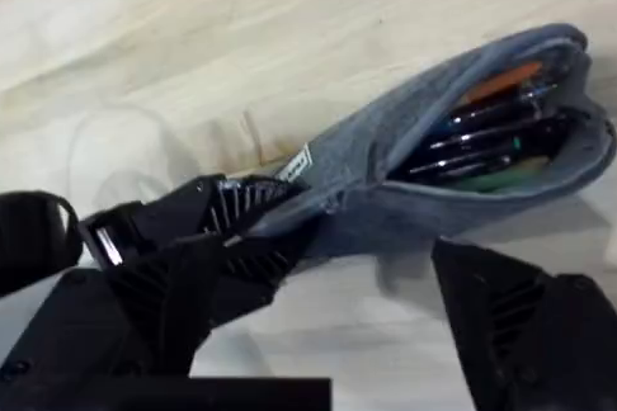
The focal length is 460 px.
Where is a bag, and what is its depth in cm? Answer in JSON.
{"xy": [390, 216], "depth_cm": 26.6}
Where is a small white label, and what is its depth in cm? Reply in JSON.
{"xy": [300, 163], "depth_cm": 31.0}
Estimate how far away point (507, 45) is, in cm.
22.8
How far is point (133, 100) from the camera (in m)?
0.410
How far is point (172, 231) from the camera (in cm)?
27.3
